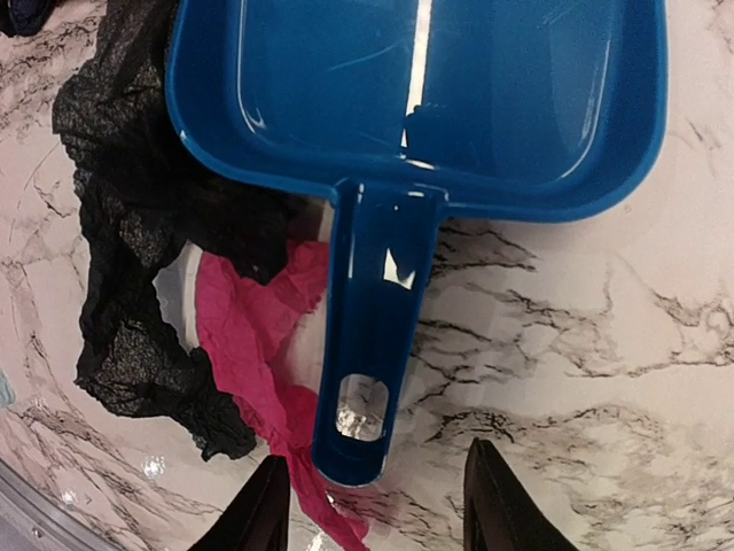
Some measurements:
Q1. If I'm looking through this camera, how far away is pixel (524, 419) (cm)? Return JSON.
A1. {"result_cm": 11}

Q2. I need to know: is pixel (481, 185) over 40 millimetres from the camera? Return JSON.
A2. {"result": true}

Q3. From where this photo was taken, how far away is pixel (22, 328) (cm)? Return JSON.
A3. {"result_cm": 14}

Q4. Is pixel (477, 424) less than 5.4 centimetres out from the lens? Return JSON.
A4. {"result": false}

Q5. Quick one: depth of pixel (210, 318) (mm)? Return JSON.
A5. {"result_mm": 97}

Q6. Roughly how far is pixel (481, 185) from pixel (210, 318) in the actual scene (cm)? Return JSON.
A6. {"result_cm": 8}

